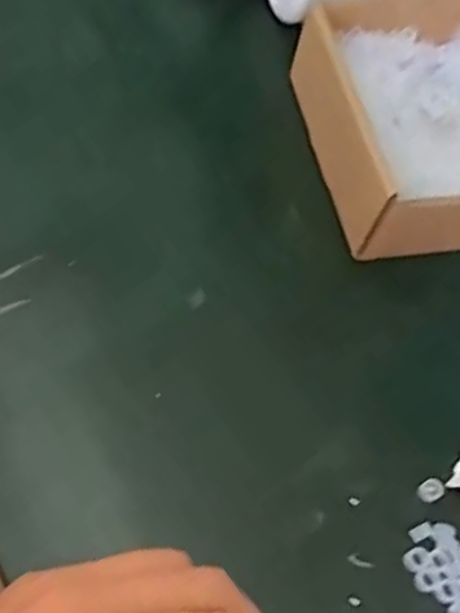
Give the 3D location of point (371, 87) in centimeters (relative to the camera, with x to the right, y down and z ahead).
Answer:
(7.4, -11.6, 40.9)

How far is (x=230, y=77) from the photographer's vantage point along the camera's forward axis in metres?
0.45

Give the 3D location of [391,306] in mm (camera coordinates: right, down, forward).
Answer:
(80, 0, 386)

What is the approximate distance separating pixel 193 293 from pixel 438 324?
0.407ft

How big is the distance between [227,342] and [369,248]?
86 mm

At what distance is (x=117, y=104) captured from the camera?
428mm

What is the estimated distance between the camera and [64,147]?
0.41m

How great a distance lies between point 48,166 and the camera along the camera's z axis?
406 mm

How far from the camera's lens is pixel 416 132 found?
0.41 metres

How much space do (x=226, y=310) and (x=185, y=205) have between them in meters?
0.06

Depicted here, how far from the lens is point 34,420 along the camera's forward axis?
333mm

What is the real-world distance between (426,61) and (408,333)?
0.16 metres

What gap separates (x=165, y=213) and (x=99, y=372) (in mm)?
89

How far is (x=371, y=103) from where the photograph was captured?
1.325ft

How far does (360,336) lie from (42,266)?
0.16 m

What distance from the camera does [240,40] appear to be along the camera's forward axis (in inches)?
18.06

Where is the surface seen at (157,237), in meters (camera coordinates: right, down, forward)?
(-0.036, -0.033, 0.371)

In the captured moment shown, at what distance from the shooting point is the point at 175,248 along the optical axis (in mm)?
372
